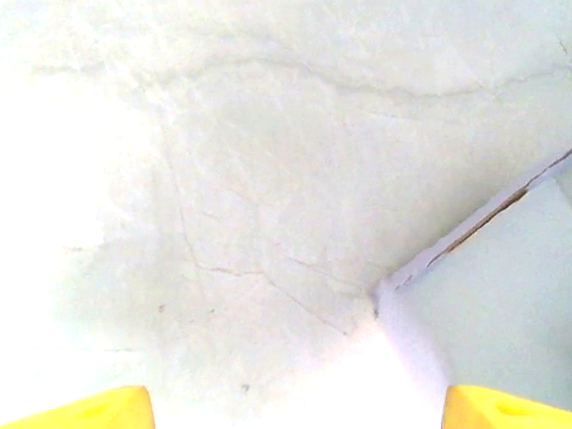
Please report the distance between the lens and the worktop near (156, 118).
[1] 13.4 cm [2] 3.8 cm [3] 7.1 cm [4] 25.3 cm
[4] 25.3 cm
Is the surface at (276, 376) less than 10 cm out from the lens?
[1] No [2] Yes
[1] No
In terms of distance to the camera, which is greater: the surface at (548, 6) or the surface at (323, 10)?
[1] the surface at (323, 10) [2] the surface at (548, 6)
[2] the surface at (548, 6)
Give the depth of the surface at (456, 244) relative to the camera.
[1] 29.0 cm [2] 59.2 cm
[1] 29.0 cm
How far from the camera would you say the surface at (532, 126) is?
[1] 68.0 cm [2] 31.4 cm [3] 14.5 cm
[2] 31.4 cm
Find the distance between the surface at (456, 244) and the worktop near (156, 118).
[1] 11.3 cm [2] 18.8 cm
[2] 18.8 cm
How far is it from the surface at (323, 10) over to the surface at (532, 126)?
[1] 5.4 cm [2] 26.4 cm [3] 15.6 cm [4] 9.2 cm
[3] 15.6 cm
